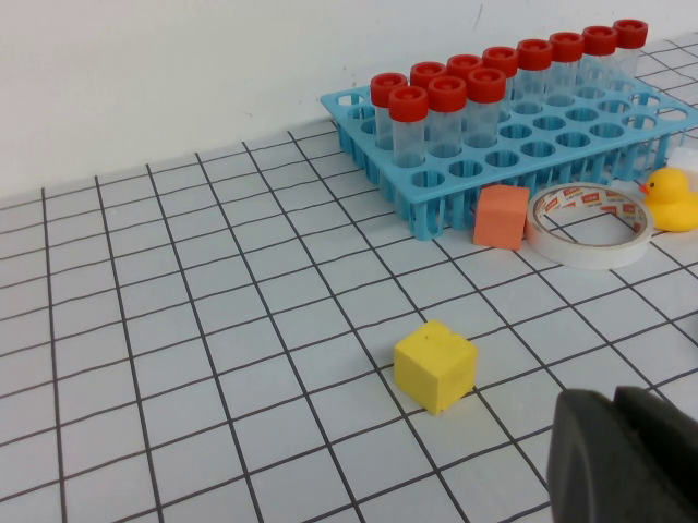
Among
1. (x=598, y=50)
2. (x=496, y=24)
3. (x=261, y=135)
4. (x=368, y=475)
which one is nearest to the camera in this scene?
(x=368, y=475)

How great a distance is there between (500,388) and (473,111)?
232 mm

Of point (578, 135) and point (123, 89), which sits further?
point (123, 89)

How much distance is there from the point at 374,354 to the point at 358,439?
69 millimetres

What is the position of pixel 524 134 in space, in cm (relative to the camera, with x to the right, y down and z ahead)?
(14.9, -11.5, 57.1)

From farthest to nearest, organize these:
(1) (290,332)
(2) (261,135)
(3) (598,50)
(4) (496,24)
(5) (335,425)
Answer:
(4) (496,24) > (2) (261,135) > (3) (598,50) > (1) (290,332) > (5) (335,425)

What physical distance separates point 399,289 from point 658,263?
19.2cm

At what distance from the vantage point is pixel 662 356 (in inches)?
16.49

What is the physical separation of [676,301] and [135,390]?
0.364m

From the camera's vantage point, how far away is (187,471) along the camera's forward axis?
0.366m

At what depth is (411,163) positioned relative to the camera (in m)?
0.526

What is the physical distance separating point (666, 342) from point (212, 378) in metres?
0.291

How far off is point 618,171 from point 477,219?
167 mm

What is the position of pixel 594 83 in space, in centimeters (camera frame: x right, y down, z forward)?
(22.0, -16.7, 60.2)

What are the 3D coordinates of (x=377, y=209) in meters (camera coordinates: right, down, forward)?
(0.024, -0.050, 0.570)

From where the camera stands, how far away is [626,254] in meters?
0.488

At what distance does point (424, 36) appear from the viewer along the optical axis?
2.324 ft

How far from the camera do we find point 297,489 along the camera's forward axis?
0.353 m

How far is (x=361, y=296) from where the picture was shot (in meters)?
0.478

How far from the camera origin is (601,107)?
1.958ft

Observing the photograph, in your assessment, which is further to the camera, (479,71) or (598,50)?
(598,50)

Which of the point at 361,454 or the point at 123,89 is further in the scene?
the point at 123,89

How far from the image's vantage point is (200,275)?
50.7cm
